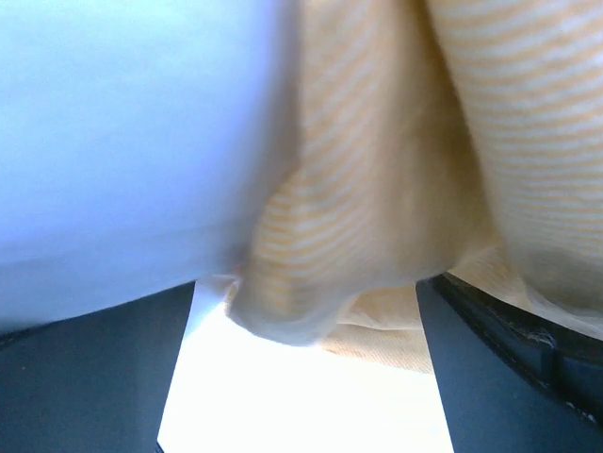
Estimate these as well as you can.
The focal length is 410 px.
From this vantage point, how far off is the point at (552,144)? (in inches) 2.5 in
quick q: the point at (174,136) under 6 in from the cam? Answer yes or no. Yes
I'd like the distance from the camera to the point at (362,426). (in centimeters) 26.3 cm
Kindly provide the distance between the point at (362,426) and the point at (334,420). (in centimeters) 2.6 cm
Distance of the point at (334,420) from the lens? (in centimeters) 28.3 cm
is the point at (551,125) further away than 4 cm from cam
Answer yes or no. Yes
